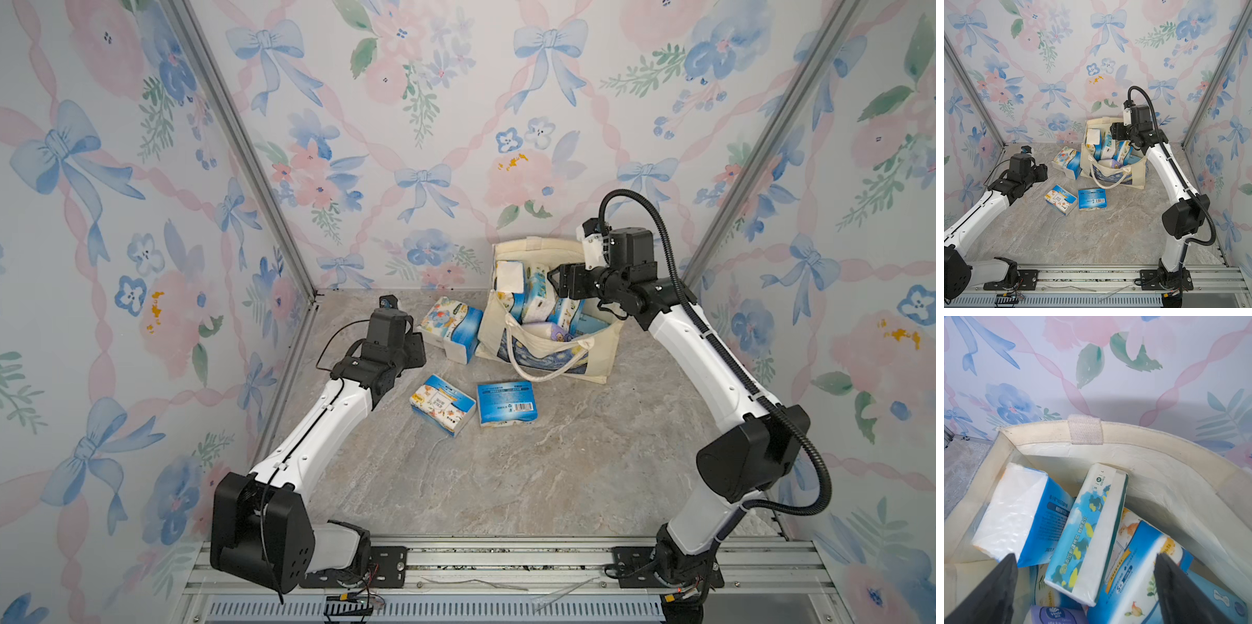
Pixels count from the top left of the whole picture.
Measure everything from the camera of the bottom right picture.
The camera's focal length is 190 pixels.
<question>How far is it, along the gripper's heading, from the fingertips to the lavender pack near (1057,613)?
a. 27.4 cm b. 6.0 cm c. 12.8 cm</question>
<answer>b</answer>
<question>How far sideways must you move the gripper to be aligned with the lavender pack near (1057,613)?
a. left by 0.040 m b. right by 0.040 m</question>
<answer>a</answer>
